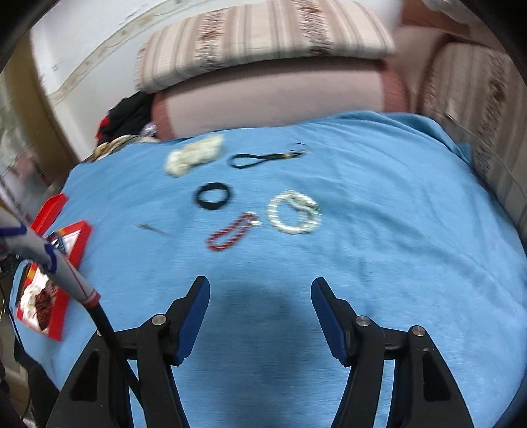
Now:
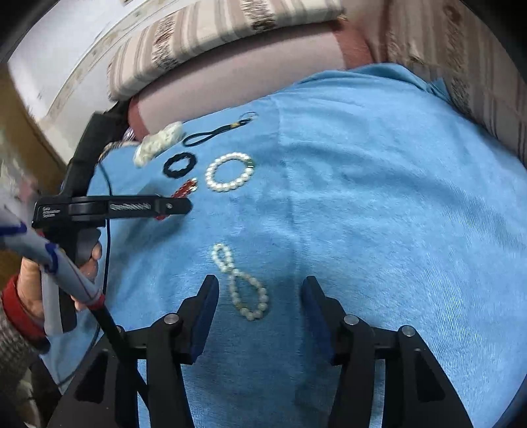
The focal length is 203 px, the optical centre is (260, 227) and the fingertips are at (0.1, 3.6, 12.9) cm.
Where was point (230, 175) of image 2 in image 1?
[295, 217]
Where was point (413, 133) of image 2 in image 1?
[445, 204]
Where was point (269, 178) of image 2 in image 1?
[336, 231]
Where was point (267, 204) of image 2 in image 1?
[341, 260]
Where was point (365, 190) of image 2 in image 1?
[413, 257]
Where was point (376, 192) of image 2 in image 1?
[421, 261]
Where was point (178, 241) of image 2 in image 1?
[250, 280]
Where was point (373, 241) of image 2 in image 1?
[417, 300]
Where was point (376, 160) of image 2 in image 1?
[427, 237]
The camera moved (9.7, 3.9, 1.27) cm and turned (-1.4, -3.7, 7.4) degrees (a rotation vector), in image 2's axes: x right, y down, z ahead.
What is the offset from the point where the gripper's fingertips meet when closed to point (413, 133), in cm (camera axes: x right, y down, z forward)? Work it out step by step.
In image 1: (445, 204)
Lens distortion: too large to triangulate
Estimated depth ~ 17.0 cm
Right of the camera ~ 18.2 cm
Down from the camera ~ -11.1 cm
Offset = (right, down, depth) - fingertips = (18.2, -11.1, 17.0) - (0.1, 3.6, 12.9) = (18.1, -14.7, 4.1) cm
Would the fingertips close on that exact spot? no
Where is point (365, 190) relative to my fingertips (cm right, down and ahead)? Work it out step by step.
In image 1: (413, 257)
Lens distortion: too large to triangulate
Estimated depth ~ 15.4 cm
Right of the camera ~ 8.9 cm
Down from the camera ~ -3.1 cm
Offset = (right, down, depth) - fingertips = (8.9, -3.1, 15.4) - (0.1, 3.6, 12.9) = (8.8, -6.7, 2.5) cm
Would the fingertips close on that exact spot? no
